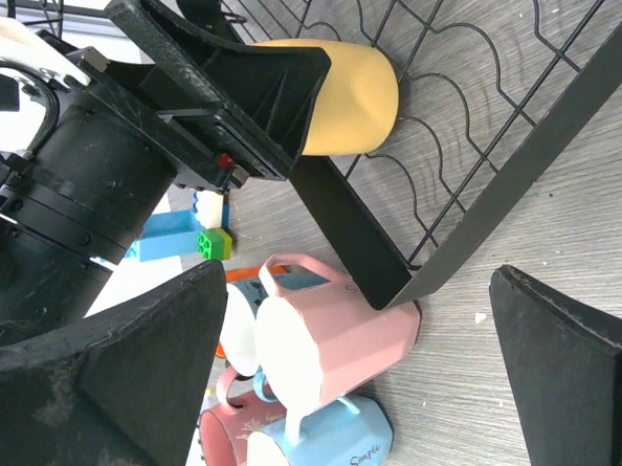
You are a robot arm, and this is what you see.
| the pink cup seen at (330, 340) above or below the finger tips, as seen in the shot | below |
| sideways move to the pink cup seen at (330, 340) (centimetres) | left 2.0 |
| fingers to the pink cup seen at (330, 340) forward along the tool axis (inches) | 1.9 |
